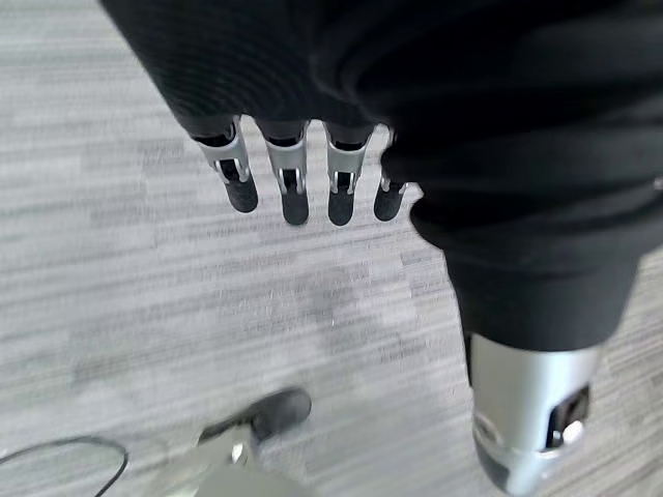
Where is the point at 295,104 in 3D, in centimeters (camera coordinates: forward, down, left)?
(8.5, -4.3, 1.1)

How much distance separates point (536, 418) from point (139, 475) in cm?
63.5

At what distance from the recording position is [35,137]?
58.0cm

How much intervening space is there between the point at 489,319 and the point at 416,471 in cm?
64.0

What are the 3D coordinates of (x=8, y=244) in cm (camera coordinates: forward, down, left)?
(53.7, -3.7, 54.9)

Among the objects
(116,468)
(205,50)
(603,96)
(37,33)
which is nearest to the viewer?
(603,96)

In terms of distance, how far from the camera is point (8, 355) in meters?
0.508

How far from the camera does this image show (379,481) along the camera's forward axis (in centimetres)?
57.2

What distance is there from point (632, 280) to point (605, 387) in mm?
908

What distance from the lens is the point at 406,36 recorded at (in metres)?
0.054

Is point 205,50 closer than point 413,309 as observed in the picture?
Yes

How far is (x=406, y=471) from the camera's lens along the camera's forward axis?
1.922 ft

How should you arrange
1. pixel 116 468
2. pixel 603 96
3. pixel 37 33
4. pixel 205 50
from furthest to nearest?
pixel 37 33
pixel 116 468
pixel 205 50
pixel 603 96

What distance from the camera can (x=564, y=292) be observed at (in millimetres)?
61

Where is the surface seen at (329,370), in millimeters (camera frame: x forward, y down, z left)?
(593, 189, 16)

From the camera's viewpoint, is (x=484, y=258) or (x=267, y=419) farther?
(x=267, y=419)

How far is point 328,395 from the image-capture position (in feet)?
1.914

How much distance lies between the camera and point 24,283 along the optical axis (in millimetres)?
531

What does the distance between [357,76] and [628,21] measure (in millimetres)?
40

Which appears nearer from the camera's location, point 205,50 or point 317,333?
point 205,50

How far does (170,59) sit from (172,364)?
0.571m

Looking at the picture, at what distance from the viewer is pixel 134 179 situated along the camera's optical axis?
59.7cm

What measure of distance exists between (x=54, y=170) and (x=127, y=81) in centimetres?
22.1
